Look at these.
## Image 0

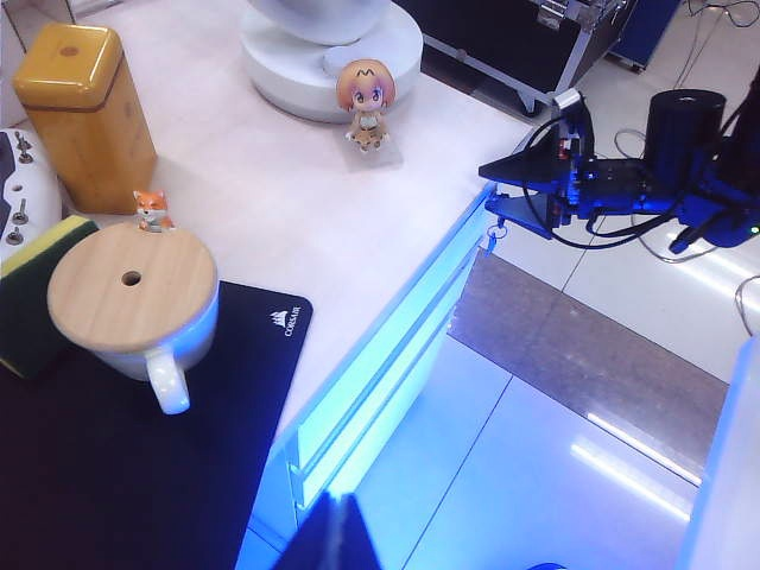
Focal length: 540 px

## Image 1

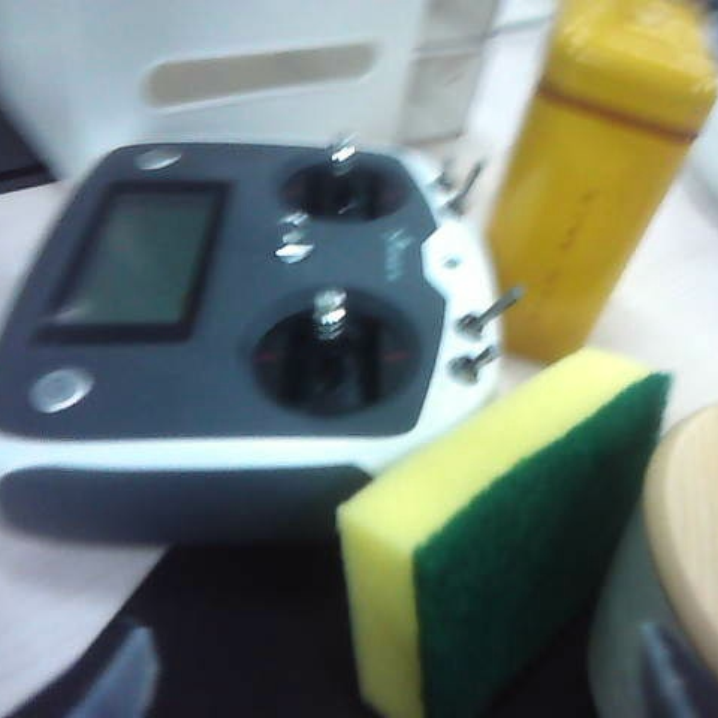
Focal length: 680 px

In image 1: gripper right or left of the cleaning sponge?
left
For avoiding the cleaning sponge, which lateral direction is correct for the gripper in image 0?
right
